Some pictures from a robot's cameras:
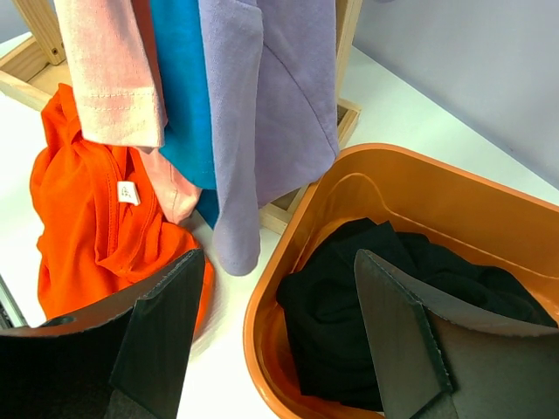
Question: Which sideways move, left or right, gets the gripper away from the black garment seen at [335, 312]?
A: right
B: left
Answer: B: left

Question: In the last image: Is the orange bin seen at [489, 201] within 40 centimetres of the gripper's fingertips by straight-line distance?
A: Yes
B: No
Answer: A: Yes

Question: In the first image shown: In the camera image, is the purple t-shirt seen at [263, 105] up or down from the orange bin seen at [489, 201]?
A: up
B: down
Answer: A: up

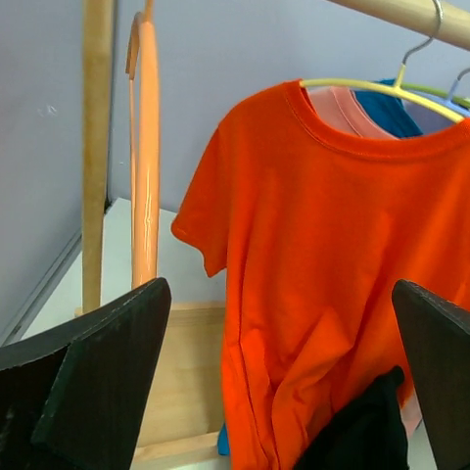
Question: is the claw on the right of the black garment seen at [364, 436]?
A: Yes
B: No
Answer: B: No

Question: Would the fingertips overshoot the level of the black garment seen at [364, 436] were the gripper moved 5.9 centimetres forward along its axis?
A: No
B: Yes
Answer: B: Yes

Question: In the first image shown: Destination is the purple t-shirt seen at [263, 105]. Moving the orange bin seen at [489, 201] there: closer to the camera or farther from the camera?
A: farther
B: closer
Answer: B: closer

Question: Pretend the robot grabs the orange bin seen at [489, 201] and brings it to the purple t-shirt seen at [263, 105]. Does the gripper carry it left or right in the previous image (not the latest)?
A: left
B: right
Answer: A: left

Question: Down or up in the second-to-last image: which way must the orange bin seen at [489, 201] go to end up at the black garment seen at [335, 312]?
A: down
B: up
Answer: A: down

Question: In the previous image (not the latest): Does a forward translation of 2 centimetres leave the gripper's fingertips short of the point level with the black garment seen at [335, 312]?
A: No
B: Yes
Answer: B: Yes

